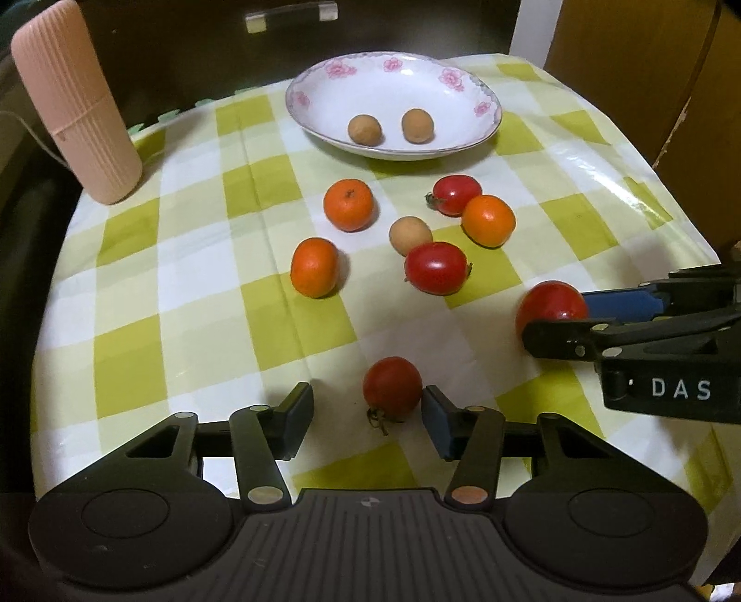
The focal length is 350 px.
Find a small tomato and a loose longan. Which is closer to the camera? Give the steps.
Small tomato: pixel (392, 387), depth ≈ 15.6 cm
Loose longan: pixel (410, 235), depth ≈ 20.0 cm
Comparison: 15.6 < 20.0
Answer: small tomato
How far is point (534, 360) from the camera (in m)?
0.19
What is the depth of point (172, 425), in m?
0.09
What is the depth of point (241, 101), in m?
0.29
